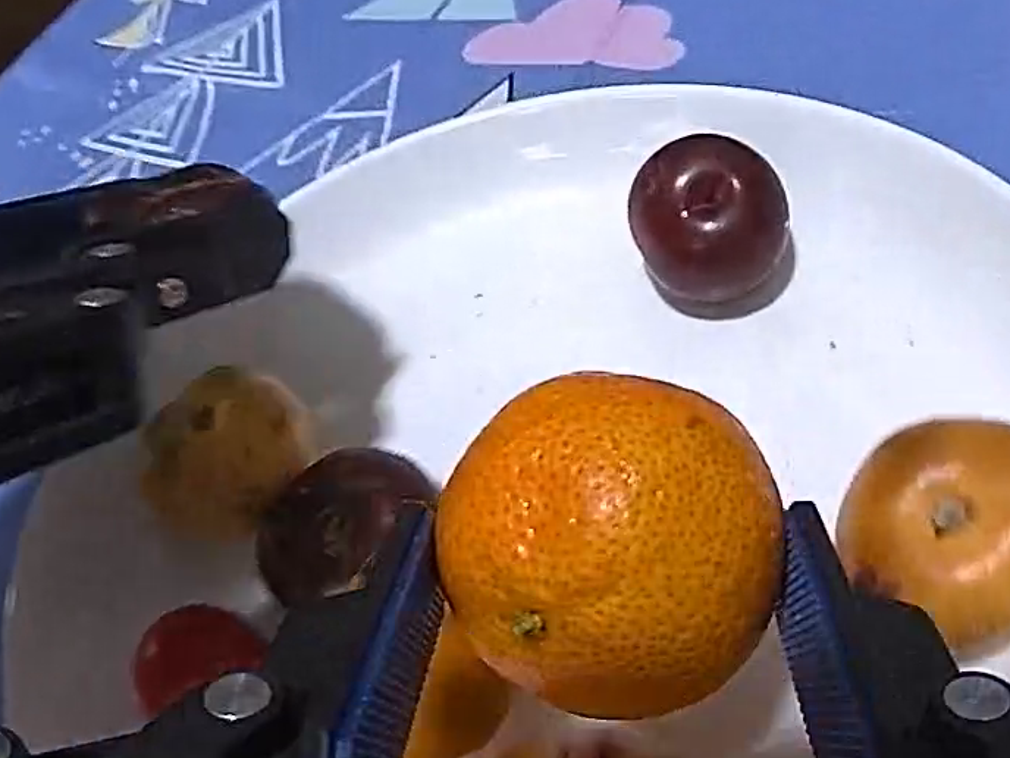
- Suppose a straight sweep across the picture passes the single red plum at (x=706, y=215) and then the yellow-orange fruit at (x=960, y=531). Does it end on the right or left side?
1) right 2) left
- 1
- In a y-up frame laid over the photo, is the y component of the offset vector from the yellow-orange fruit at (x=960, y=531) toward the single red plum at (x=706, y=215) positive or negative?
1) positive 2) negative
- 1
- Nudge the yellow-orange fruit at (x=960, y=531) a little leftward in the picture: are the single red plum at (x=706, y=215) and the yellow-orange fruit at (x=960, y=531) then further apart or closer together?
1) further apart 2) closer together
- 2
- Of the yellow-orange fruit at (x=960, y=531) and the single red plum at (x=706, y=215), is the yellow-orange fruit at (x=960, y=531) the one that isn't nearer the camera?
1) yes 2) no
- 2
